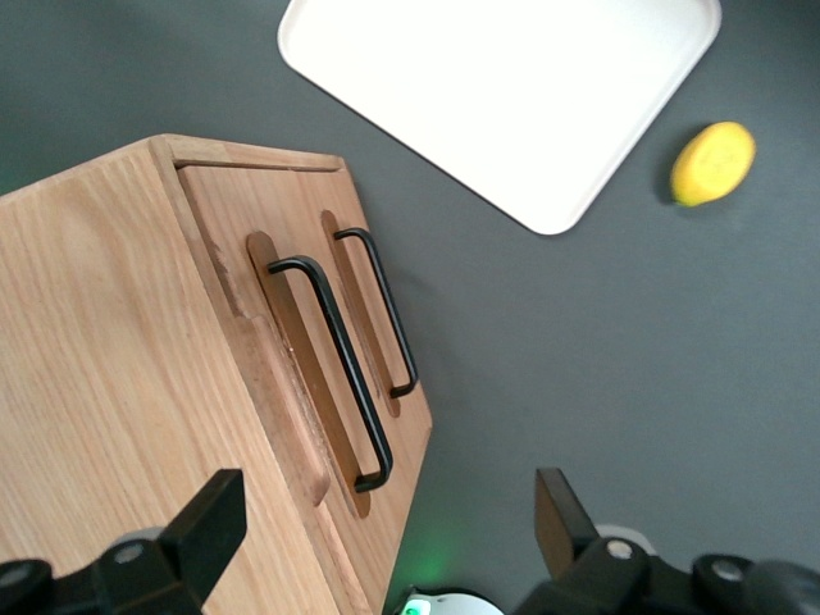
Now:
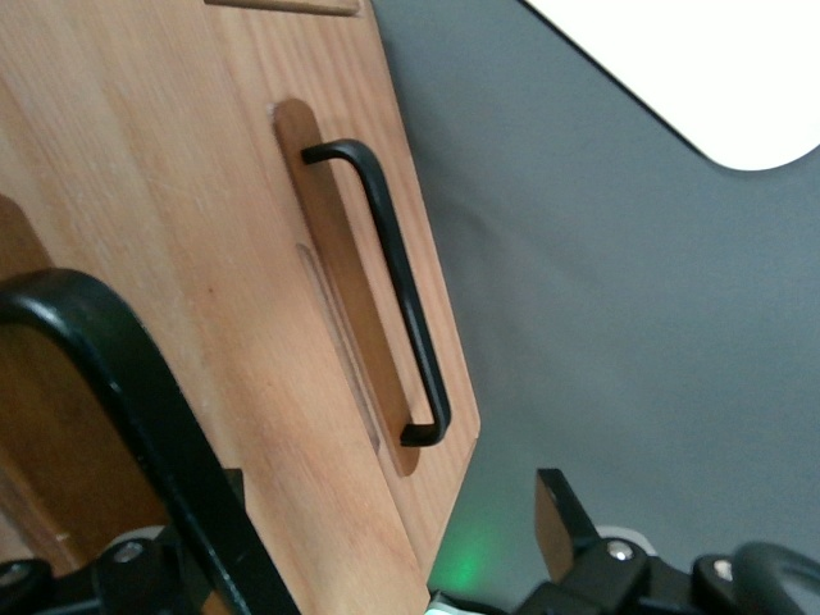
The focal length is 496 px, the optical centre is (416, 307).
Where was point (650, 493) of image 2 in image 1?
[549, 449]
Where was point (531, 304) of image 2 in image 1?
[454, 327]
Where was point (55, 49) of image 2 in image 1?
[270, 191]
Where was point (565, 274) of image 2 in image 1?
[472, 305]
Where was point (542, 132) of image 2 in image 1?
[447, 226]
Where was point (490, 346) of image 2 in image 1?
[432, 361]
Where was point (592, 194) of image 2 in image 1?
[479, 256]
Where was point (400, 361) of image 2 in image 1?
[384, 353]
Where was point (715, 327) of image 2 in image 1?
[559, 325]
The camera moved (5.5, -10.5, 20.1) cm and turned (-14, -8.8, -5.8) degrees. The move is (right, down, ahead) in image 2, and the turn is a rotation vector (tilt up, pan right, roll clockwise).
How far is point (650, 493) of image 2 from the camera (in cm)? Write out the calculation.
In image 1: (549, 449)
Lens distortion: small
Without the rotation = (549, 449) rotated by (14, 8.8, 5.8) degrees = (618, 345)
Disparity in y = 345 - 493 = -148 px
Pixels from centre = 345 - 307 = 38 px
Depth = (focal length * move down - pixels from centre * move ahead) / disparity = (496 * (-10.5) - 38 * 20.1) / (-148) = (-5208 - 763.8) / (-148) = -5971.8 / (-148) = 40.4 cm
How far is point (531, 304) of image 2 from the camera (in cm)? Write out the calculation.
In image 1: (454, 327)
Lens distortion: small
Without the rotation = (454, 327) rotated by (14, 8.8, 5.8) degrees = (538, 211)
Disparity in y = 211 - 304 = -93 px
Pixels from centre = 211 - 307 = -96 px
Depth = (focal length * move down - pixels from centre * move ahead) / disparity = (496 * (-10.5) - (-96) * 20.1) / (-93) = (-5208 - (-1929.6)) / (-93) = -3278.4 / (-93) = 35.3 cm
